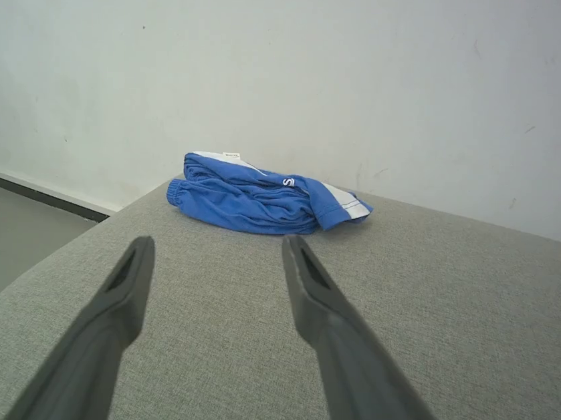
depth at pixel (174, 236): 368 mm
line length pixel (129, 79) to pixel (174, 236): 596 mm
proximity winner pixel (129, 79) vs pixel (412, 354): pixel (412, 354)
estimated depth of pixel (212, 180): 418 mm
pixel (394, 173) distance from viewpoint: 678 mm
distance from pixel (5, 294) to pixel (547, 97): 776 mm
